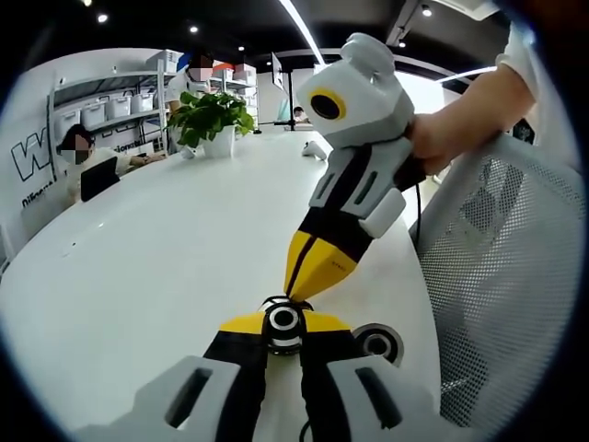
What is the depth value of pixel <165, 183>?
19 in

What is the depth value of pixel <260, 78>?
183 in

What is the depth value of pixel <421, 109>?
155 in

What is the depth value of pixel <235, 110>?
25 in

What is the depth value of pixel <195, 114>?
23 in

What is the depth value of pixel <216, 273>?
7 in

